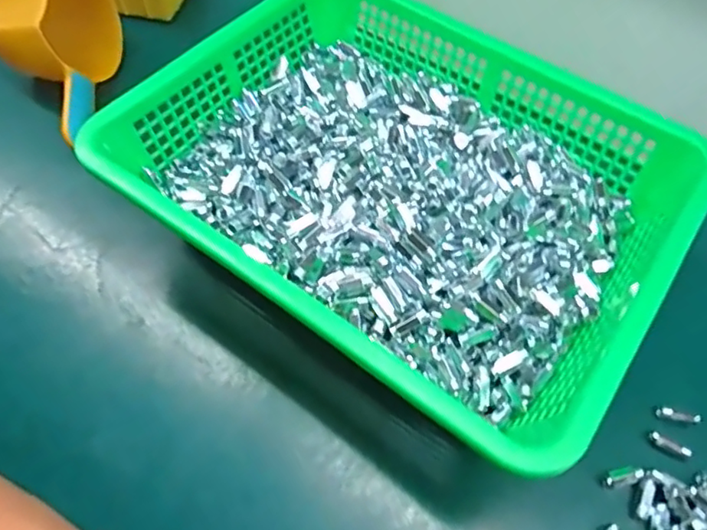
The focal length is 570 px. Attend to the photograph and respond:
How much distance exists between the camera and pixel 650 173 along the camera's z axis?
0.45m

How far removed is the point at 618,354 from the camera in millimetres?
336

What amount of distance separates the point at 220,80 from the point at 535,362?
1.136 ft

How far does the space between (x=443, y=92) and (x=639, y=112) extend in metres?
0.17

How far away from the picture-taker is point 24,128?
0.58 m

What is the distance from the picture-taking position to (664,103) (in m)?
0.50

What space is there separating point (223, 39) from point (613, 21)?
34.6 centimetres

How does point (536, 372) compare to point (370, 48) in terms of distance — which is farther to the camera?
point (370, 48)

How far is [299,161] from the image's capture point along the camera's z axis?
482mm

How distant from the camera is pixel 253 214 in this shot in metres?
0.47

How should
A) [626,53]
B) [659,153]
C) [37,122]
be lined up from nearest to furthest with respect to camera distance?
1. [659,153]
2. [626,53]
3. [37,122]

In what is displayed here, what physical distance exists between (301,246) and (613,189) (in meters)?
0.27

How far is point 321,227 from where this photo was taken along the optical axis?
43.0 cm

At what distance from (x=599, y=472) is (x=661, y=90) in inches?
13.28

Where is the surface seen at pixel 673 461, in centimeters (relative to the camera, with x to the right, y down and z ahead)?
(23.0, 14.1, 40.2)

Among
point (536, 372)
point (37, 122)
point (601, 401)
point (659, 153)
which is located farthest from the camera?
point (37, 122)

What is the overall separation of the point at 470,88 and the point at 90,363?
396 mm

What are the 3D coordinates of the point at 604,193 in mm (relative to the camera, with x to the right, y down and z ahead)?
(216, -62, 478)

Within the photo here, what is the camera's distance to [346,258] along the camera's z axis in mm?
414

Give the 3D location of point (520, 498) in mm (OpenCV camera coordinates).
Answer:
(118, 164, 400)

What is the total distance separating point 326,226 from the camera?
43.1 cm

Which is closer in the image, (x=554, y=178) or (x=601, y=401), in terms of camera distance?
(x=601, y=401)
